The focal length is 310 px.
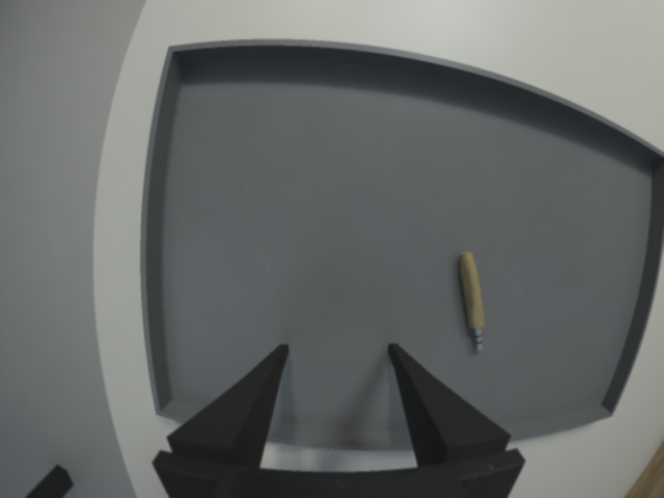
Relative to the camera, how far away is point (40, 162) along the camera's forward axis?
810 millimetres

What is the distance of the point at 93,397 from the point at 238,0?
4.874 feet

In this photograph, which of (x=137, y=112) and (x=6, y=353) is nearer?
(x=137, y=112)

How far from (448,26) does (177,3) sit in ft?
0.480

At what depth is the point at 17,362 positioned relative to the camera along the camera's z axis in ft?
3.076

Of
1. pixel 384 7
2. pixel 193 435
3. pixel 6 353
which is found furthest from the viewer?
pixel 6 353

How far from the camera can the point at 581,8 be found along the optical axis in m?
0.112

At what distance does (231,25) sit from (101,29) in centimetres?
128.7

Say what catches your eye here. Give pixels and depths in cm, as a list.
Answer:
- plug [472, 295]: 12.6 cm
- tray [374, 230]: 13.1 cm

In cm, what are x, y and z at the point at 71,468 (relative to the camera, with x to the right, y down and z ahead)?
(-156.6, 131.7, 103.0)

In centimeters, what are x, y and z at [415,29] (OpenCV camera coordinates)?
(4.1, -10.7, 12.1)

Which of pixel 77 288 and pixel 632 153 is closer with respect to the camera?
pixel 632 153

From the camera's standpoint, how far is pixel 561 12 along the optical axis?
0.114 metres

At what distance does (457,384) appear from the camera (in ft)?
0.461

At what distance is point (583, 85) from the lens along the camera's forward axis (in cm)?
12.1

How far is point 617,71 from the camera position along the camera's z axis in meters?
0.118

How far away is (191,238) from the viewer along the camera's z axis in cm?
13.2

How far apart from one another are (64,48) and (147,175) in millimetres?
1463
